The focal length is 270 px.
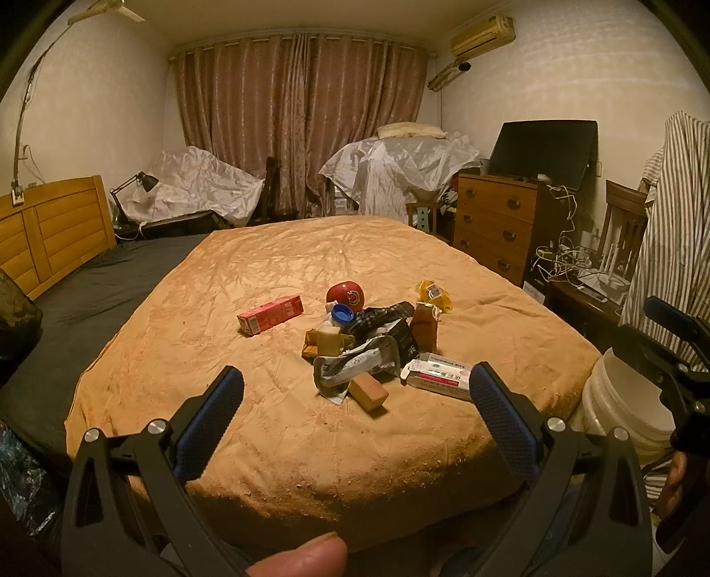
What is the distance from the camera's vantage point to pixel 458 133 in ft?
6.930

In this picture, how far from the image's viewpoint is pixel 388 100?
2.282m

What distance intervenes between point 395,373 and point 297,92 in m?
2.651

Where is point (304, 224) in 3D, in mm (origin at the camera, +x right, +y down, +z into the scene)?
(-279, -362, 1377)

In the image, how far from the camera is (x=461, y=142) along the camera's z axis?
6.668 ft

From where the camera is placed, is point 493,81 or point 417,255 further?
point 493,81

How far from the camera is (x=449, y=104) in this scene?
2209 mm

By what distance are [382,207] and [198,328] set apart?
179.0cm

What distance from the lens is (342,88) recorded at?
2.115 m

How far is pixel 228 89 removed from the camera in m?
1.837

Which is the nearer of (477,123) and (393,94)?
(477,123)

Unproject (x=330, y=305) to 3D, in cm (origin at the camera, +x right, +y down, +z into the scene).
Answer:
(-5.0, 2.2, 51.7)

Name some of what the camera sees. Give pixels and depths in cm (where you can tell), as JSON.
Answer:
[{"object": "crumpled silver packet", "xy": [355, 368], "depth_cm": 36.8}, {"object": "tan bedspread", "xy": [274, 425], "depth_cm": 30.8}, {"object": "hanging striped shirt", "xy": [666, 221]}, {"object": "yellow wrapper", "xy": [435, 297]}, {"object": "white medicine box", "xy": [439, 375], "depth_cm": 35.5}, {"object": "small brown block", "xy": [366, 392], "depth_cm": 32.8}]

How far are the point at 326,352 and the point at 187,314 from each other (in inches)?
15.54

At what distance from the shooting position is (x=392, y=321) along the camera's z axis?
1.444ft

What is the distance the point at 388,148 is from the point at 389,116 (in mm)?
723

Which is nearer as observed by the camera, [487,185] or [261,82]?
[487,185]

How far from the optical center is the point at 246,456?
10.29 inches
